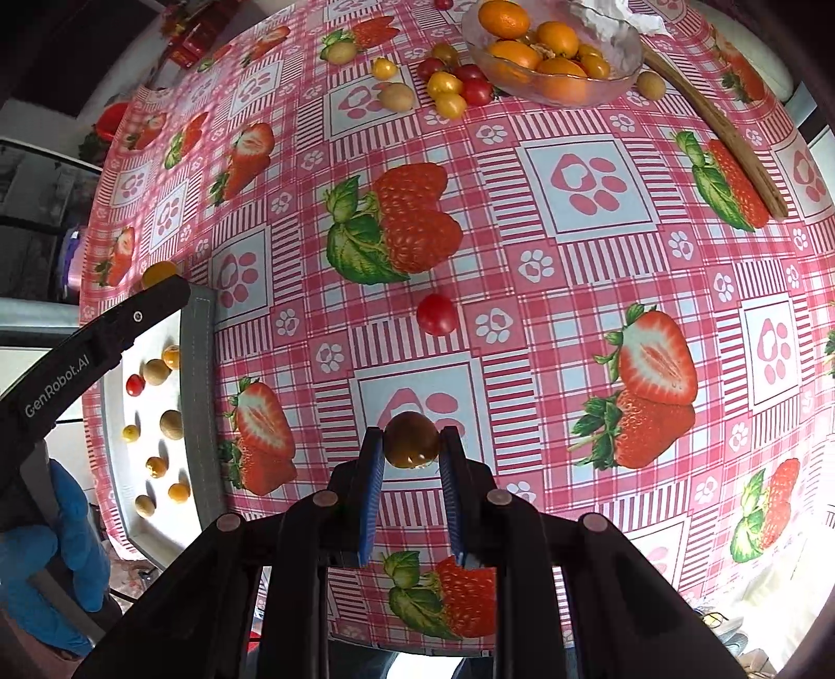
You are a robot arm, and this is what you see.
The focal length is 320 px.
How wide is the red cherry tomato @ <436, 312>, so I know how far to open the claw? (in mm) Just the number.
22
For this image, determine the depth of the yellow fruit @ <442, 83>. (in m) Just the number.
0.154
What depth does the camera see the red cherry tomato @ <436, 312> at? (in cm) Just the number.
15.6
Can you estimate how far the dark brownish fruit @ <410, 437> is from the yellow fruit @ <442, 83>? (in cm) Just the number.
21.4
